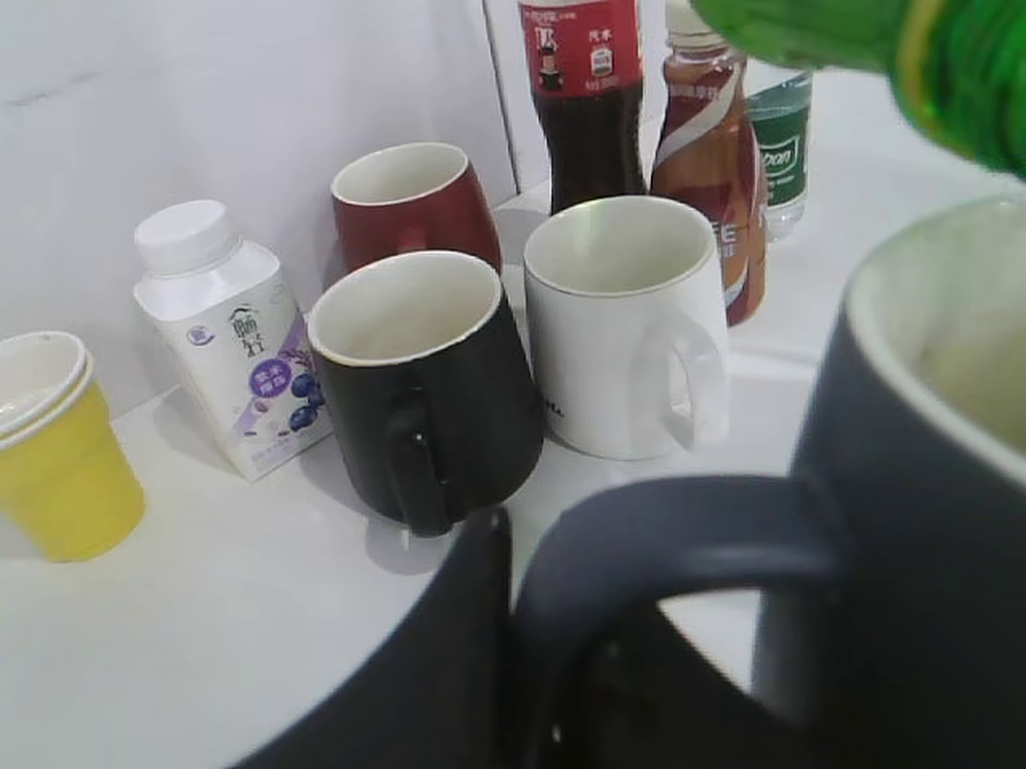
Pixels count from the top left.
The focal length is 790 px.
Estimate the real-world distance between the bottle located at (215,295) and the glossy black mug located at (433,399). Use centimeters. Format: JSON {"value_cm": 11}
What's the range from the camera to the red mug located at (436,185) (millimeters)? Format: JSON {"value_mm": 461}
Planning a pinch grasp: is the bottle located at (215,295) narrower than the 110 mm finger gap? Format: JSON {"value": true}
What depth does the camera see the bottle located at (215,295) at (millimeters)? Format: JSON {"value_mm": 341}
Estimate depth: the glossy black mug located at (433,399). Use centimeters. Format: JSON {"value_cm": 30}
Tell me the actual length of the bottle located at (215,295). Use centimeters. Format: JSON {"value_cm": 13}
